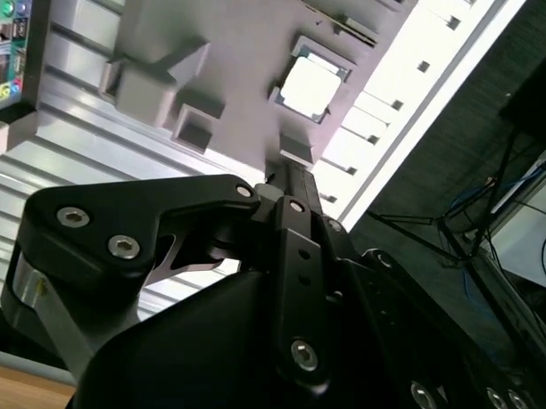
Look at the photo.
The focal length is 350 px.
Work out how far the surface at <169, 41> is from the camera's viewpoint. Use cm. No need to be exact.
It's roughly 31 centimetres from the lens.

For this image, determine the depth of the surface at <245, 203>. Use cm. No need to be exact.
Around 11 centimetres.

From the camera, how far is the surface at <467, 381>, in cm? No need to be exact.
Somewhere near 8 centimetres.

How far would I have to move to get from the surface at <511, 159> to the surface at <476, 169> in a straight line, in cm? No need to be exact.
Roughly 11 centimetres.

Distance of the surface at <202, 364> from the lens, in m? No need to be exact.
About 0.06 metres from the camera.

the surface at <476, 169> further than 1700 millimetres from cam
nope

